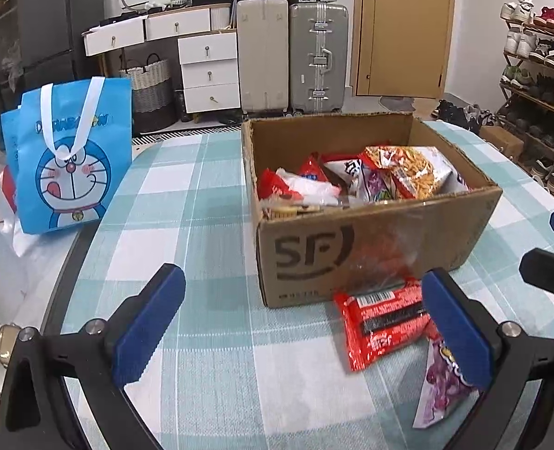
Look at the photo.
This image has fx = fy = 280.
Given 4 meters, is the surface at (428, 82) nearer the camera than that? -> Yes
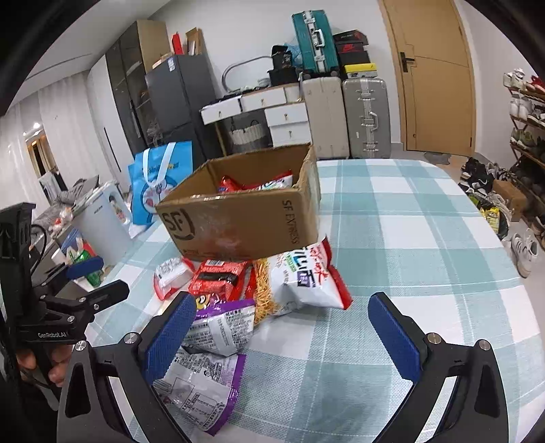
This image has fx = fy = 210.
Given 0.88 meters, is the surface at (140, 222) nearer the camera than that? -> Yes
